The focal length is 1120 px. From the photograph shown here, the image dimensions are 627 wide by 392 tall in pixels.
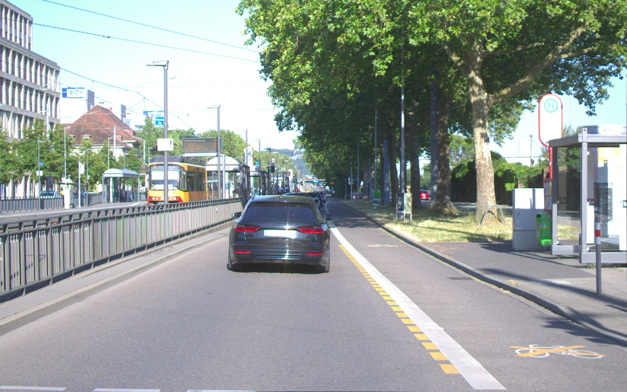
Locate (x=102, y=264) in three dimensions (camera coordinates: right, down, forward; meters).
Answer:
(-3.46, 1.19, 18.54)

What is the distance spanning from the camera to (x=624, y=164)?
24200 millimetres

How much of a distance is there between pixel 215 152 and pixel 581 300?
32169 millimetres

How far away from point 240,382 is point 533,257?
51.8 feet

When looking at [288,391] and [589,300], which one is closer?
[288,391]

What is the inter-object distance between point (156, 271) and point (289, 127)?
47706 mm

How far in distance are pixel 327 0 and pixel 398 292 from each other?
19.5 m

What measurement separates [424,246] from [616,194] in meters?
7.36

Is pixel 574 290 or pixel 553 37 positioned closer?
pixel 574 290

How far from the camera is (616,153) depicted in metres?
24.2

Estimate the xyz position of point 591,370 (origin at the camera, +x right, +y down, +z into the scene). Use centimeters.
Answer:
(245, 155, 977)

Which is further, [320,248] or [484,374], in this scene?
[320,248]

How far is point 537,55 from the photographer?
43583 mm

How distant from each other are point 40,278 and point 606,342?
735 cm

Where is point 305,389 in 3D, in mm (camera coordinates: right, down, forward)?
(-43, 1498, 8551)

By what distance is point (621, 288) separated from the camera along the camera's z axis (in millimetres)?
16662

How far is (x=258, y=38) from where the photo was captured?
149 feet

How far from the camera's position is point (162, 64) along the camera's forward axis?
94.6ft

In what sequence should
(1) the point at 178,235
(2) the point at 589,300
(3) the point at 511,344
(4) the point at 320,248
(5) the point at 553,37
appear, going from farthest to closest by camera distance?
(5) the point at 553,37 > (1) the point at 178,235 > (4) the point at 320,248 > (2) the point at 589,300 > (3) the point at 511,344

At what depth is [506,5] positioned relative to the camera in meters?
31.4

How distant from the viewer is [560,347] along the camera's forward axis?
11267 millimetres

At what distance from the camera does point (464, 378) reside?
9105 millimetres

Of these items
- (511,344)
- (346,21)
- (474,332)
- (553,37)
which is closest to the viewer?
(511,344)
